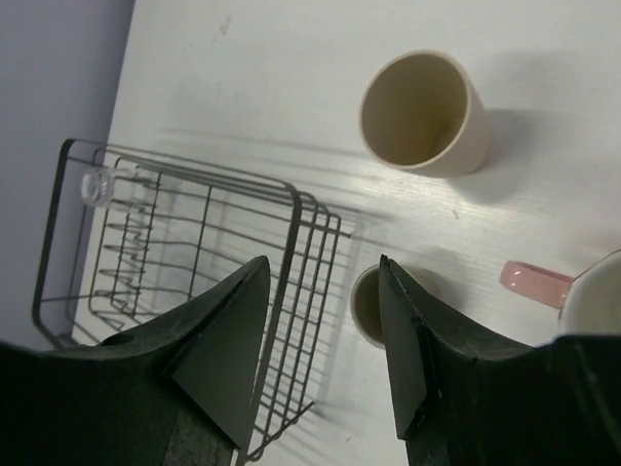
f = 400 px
Query: How far ahead of the fingertips, along the gripper's axis, is the beige tumbler seen at (423, 114)? [centimetres]
Result: 19.3 cm
Query: How close are the fingertips to the pink mug seen at (610, 299), distance-wise? [centimetres]
Result: 15.5 cm
Query: In this wrist-cam shot, is the beige tumbler seen at (423, 114) right of the fingers?
Result: Yes
